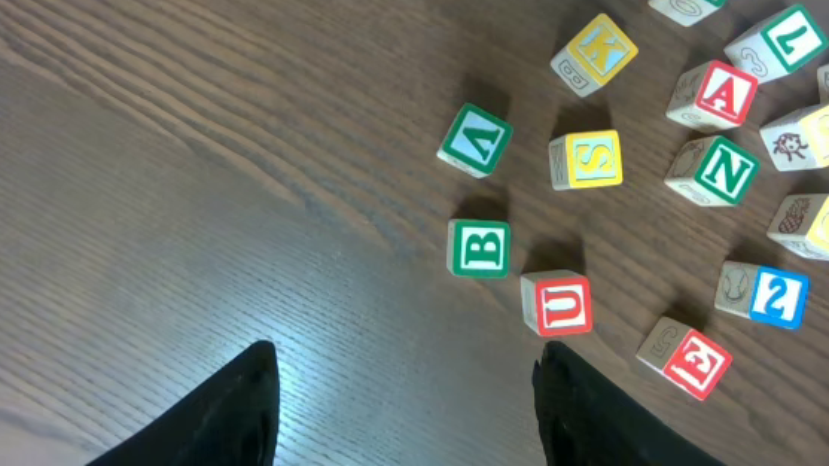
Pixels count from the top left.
Tell me the width of the yellow block @ (603, 49) in the real world. Tell me briefly.
2.9 cm wide.
